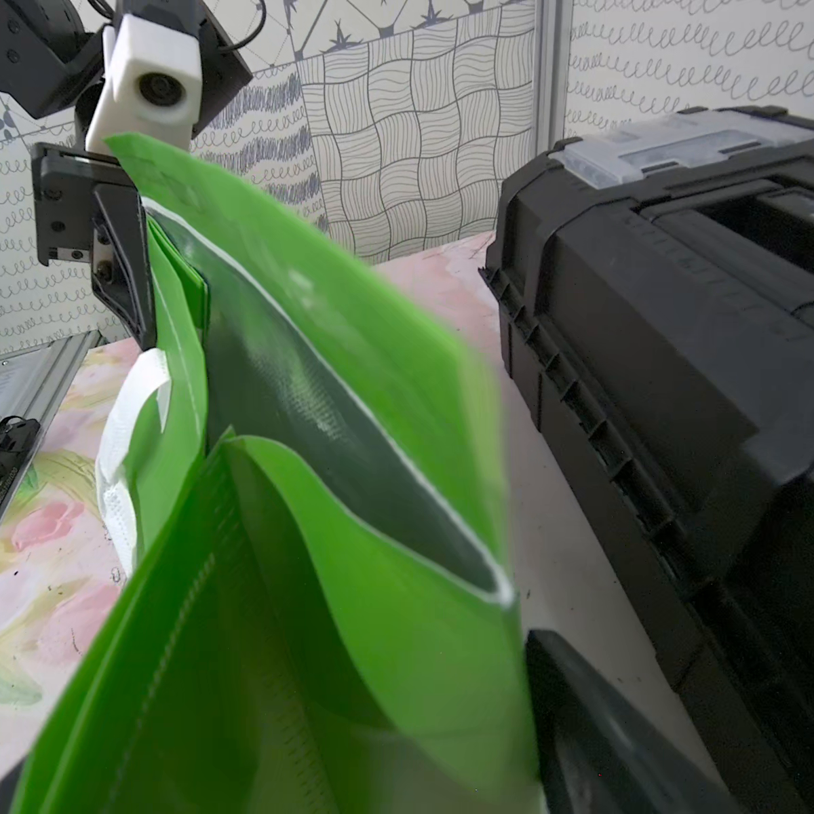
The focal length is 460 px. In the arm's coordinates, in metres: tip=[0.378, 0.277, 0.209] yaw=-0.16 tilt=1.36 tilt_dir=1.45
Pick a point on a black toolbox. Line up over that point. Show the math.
Black toolbox: at (743, 283)
Going straight down, the gripper lands: below the picture
Offset right in the picture ≈ 0.159 m
Offset up in the picture ≈ 0.127 m
Picture right, in the arm's axes = (cos(yaw), sin(yaw)) = (cos(-0.16), sin(-0.16)) = (0.987, -0.159)
Picture up, in the arm's axes = (-sin(yaw), cos(yaw)) = (0.159, 0.987)
Move = offset right × picture right + offset up × picture up = 0.159 × (0.987, -0.159) + 0.127 × (0.159, 0.987) = (0.177, 0.100) m
New position = tip + move = (0.378, 0.277) + (0.177, 0.100) = (0.555, 0.377) m
Length of the move = √(0.177² + 0.100²) = 0.203 m
Lined up already (within 0.02 m)? 0.203 ≥ 0.02, so no
